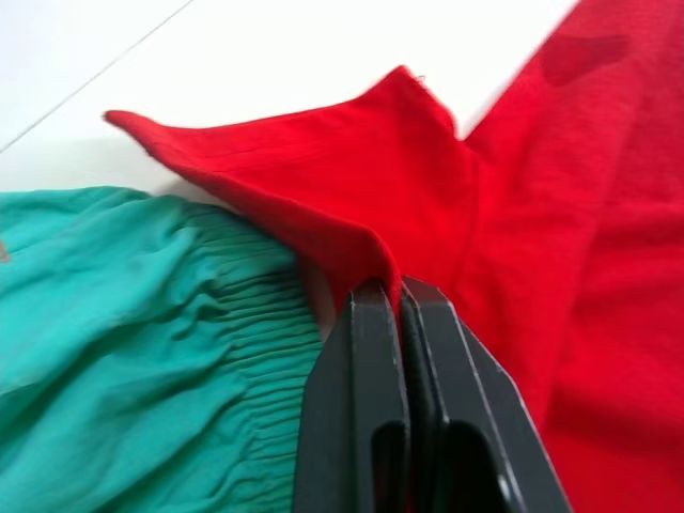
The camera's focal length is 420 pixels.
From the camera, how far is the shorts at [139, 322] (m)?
Approximately 0.095 m.

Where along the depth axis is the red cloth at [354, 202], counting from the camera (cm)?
I'd estimate 13.3 cm.

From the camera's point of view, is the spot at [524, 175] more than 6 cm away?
yes

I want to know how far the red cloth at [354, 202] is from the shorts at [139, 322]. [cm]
About 7.0 cm.

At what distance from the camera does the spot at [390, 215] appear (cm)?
Roughly 13.2 cm.

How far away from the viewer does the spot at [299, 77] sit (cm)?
18.1 cm or so.

